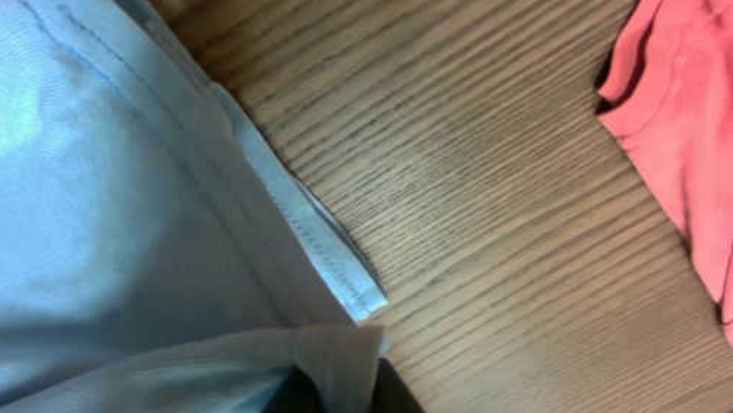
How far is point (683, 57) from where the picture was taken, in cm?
About 16.9cm
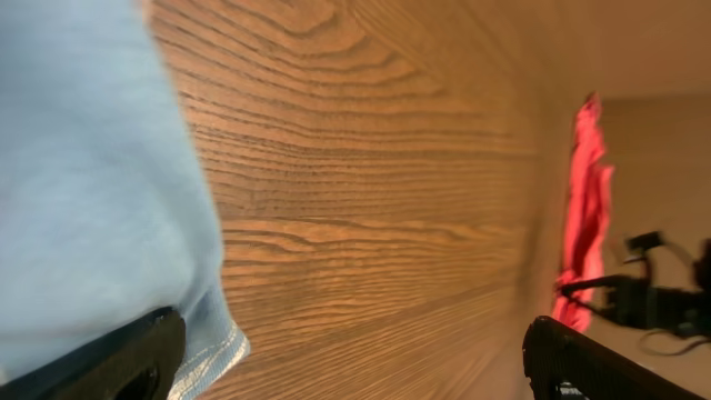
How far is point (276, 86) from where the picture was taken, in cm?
About 18.0cm
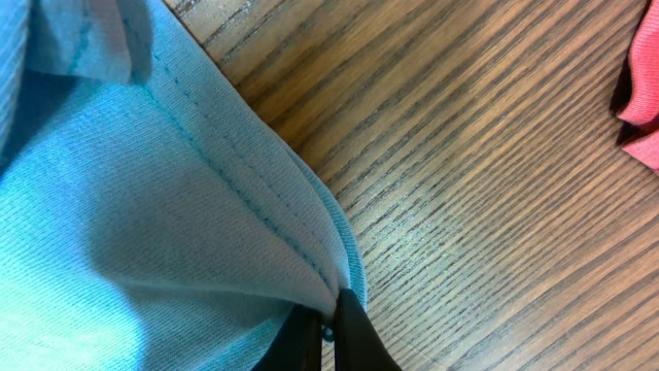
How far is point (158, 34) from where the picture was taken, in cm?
About 7.0cm
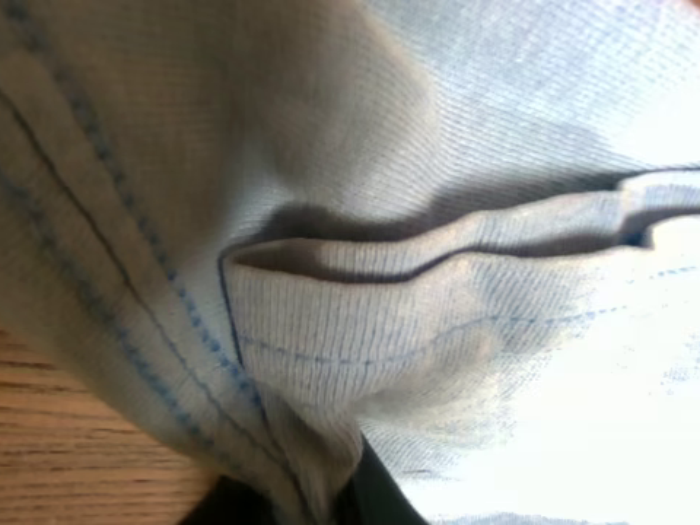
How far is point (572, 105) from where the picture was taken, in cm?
About 7.9cm
